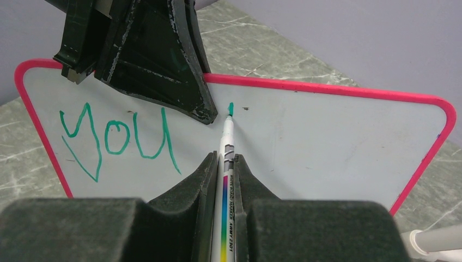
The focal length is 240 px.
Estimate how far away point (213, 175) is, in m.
0.113
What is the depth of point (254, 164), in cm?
21.6
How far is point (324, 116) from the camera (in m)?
0.186
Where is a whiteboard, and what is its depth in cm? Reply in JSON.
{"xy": [337, 143], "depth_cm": 19.8}
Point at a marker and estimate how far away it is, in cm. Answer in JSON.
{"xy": [223, 215], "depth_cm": 11.0}
